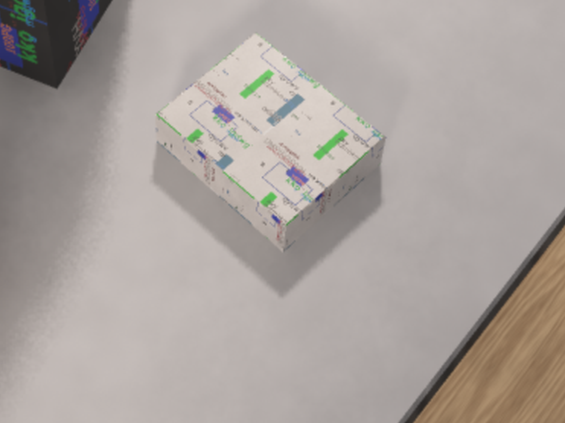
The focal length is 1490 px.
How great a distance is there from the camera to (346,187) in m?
0.738

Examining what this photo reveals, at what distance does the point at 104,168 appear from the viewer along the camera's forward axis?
29.45 inches

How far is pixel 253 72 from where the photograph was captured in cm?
74.8

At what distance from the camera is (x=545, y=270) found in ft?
5.288

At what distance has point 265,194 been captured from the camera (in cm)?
71.4

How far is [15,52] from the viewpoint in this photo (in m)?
0.755

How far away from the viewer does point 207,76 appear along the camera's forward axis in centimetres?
74.5

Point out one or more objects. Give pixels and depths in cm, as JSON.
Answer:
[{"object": "box", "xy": [270, 140], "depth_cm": 72.8}]

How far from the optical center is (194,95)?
73.9 cm
